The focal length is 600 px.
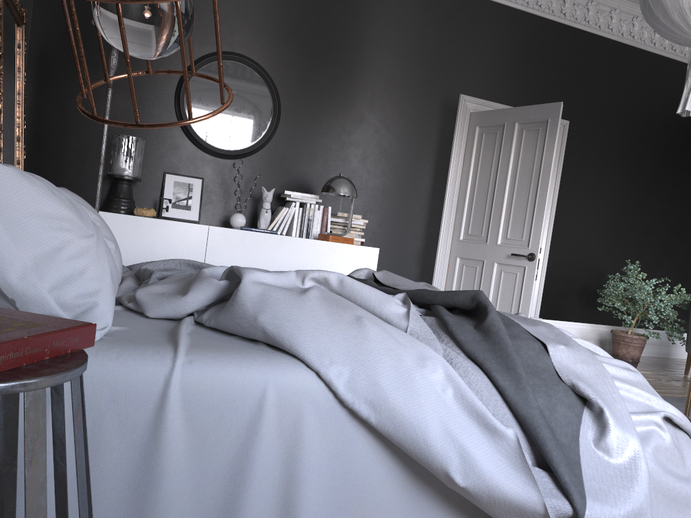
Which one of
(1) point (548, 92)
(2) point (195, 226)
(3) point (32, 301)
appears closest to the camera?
(3) point (32, 301)

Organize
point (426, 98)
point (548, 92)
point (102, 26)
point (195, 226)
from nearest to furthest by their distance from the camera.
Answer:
point (102, 26)
point (195, 226)
point (426, 98)
point (548, 92)

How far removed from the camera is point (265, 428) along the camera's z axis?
163 cm

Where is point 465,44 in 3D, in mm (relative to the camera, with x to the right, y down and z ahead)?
(1215, -2282, 6036)

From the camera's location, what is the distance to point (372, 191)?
5841 millimetres

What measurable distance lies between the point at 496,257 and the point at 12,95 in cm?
416

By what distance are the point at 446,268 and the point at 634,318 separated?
2261mm

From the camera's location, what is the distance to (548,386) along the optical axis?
6.19ft

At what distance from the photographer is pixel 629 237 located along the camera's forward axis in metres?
7.05

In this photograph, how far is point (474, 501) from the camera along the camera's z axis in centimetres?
171

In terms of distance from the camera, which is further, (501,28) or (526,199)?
(501,28)

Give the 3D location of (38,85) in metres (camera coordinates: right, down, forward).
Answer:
(-2.43, -1.47, 4.74)

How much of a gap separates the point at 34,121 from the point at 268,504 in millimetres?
4248

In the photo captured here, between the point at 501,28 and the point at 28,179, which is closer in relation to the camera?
the point at 28,179

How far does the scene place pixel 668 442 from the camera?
1.90 m

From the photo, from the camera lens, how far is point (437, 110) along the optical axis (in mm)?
5998

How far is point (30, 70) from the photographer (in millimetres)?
4713

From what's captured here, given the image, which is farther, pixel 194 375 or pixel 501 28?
pixel 501 28

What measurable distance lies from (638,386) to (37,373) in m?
1.93

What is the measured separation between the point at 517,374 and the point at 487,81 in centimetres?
498

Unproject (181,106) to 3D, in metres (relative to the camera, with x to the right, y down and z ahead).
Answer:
(-1.39, -1.40, 5.09)

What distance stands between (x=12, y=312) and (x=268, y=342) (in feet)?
2.54

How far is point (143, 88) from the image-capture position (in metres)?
5.02
